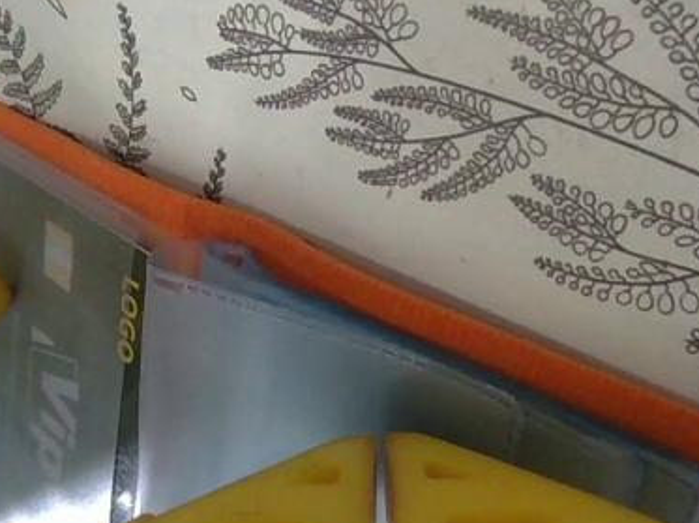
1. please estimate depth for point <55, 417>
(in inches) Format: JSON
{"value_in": 5.7}
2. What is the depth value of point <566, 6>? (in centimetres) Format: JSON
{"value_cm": 7.5}
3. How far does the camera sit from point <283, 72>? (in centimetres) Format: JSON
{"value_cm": 9.8}
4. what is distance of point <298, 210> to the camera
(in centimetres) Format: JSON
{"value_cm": 10.4}
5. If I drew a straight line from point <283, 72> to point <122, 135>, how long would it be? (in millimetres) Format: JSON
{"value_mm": 36}
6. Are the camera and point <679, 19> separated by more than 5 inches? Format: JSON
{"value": false}
